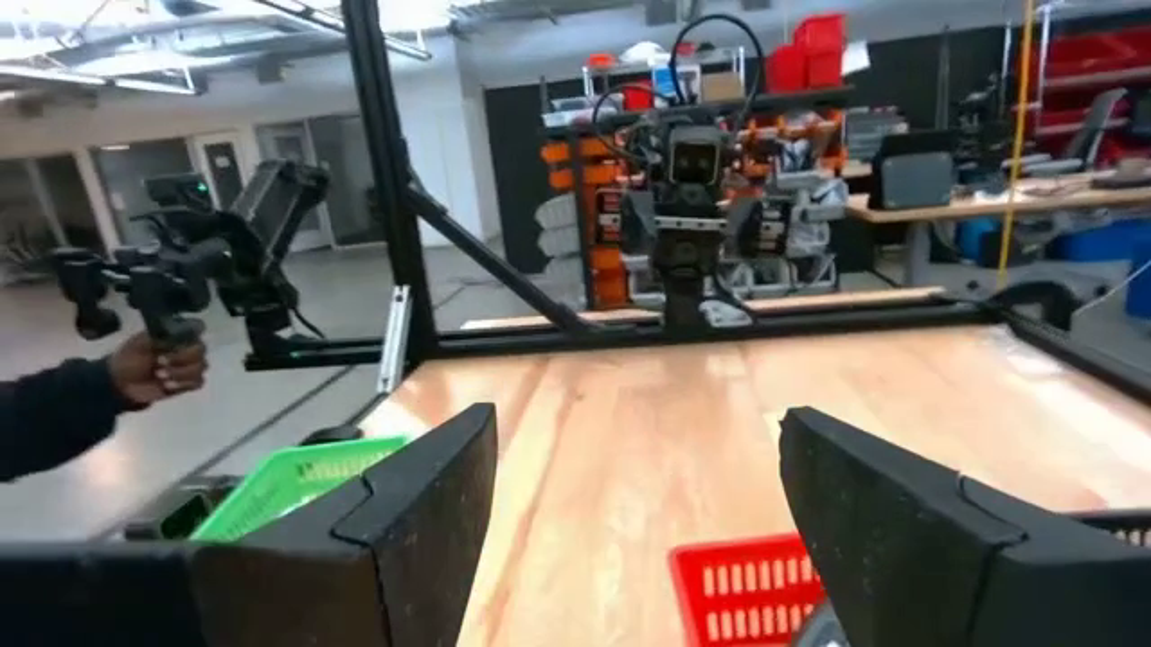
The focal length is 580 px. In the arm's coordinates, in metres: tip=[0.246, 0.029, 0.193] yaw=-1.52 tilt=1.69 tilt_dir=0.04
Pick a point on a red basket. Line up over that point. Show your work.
Red basket: at (749, 590)
Spot straight below the gripper: below the image
Gap right in the image ≈ 0.055 m
Gap up in the image ≈ 0.145 m
Image right, in the arm's axes = (cos(yaw), sin(yaw)) = (cos(-1.52), sin(-1.52)) = (0.051, -0.999)
Image up, in the arm's axes = (-sin(yaw), cos(yaw)) = (0.999, 0.051)
Move = gap right * image right + gap up * image up = 0.055 * (0.051, -0.999) + 0.145 * (0.999, 0.051) = (0.148, -0.048) m
Target = tip + move = (0.246, 0.029) + (0.148, -0.048) = (0.394, -0.019) m
Length of the move = sqrt(0.148^2 + (-0.048)^2) = 0.156 m
Lined up already (within 0.02 m)? 0.156 >= 0.02, so no
